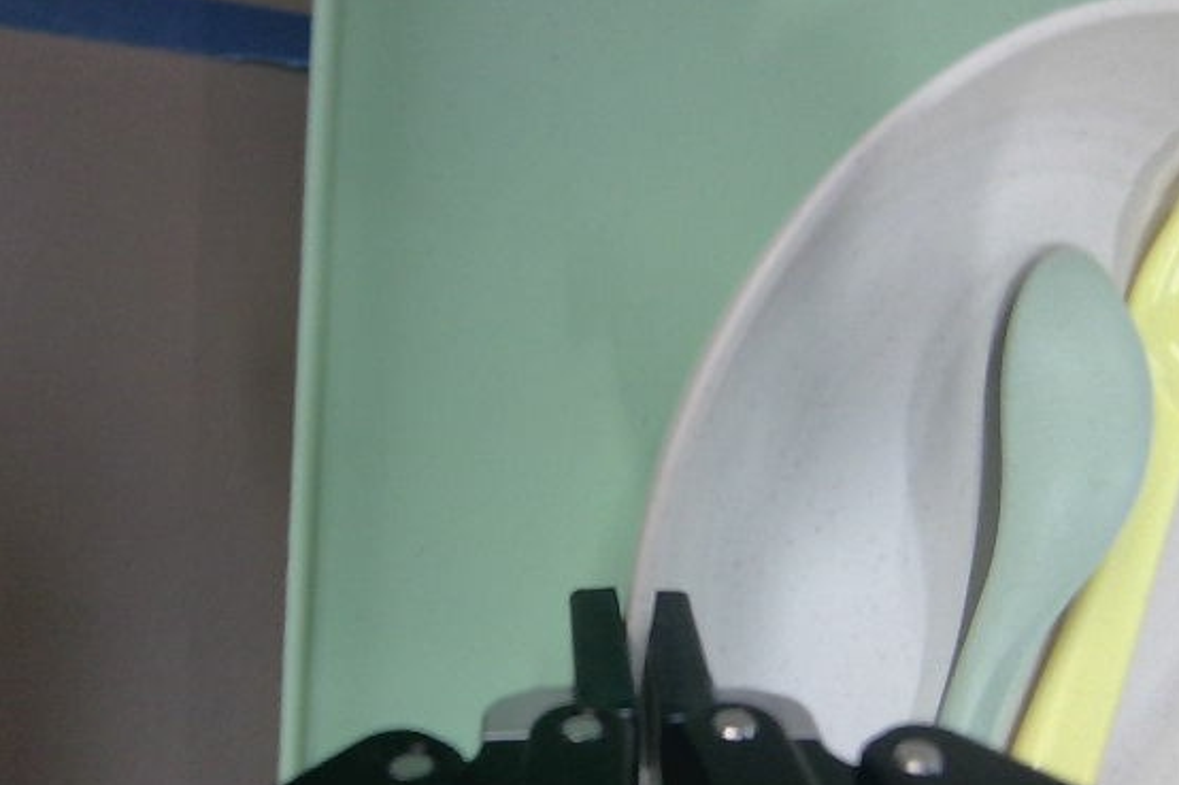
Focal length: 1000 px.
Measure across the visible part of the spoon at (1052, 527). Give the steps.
Physical size ≈ 8.6 cm
Edge pixels: (1022, 702), (1098, 264)
Size in pixels = √((1098 - 1022)² + (702 - 264)²) = 445 px
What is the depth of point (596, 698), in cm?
12.1
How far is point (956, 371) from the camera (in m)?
0.17
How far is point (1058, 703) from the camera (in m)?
0.20
